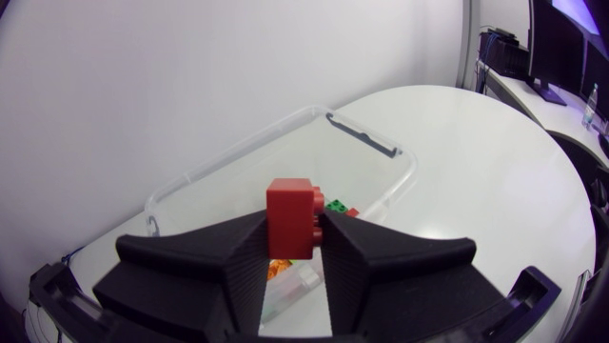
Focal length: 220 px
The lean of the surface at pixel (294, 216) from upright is 36°.
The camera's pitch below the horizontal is 45°.
